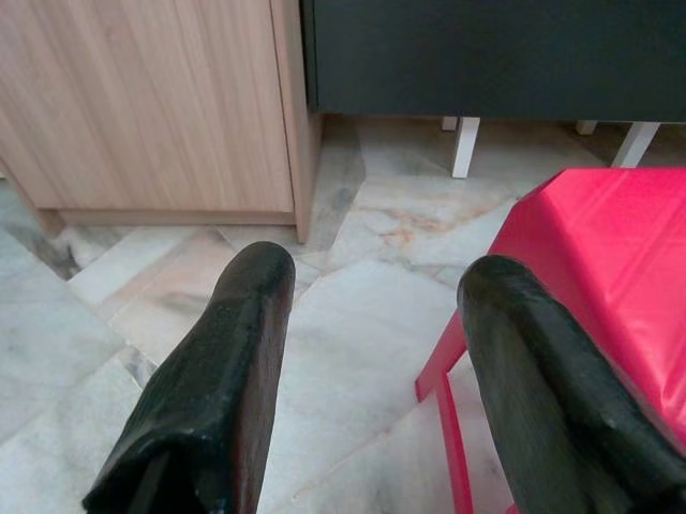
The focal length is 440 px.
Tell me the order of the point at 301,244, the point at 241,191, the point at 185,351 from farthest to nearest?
the point at 301,244 → the point at 241,191 → the point at 185,351

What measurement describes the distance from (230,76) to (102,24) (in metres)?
0.189

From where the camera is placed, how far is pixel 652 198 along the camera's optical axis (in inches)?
13.68

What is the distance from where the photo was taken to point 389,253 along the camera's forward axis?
921mm

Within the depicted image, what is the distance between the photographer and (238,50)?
25.38 inches

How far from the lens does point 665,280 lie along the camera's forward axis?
28.6 centimetres

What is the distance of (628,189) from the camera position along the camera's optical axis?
0.355m

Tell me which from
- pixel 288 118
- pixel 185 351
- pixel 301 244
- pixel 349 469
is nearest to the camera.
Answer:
pixel 185 351

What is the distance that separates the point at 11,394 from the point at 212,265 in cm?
38.8

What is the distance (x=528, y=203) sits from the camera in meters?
0.372

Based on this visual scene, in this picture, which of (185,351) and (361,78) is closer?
(185,351)

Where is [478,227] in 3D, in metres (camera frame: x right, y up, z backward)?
(0.295, 0.068, -0.981)

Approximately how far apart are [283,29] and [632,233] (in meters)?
0.534

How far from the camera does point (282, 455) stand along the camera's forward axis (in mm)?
635

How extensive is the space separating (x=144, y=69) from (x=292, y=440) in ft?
2.012

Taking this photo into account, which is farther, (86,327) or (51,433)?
(86,327)

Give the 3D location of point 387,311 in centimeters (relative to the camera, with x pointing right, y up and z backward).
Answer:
(7.4, -10.0, -81.5)

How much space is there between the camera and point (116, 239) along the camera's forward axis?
933mm

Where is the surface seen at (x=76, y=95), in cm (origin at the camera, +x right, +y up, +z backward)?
(-44.3, 26.5, -70.5)

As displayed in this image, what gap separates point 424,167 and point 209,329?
111.9cm

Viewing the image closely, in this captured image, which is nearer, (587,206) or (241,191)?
(587,206)

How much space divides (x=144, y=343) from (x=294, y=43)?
0.573 m

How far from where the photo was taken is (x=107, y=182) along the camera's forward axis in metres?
0.831
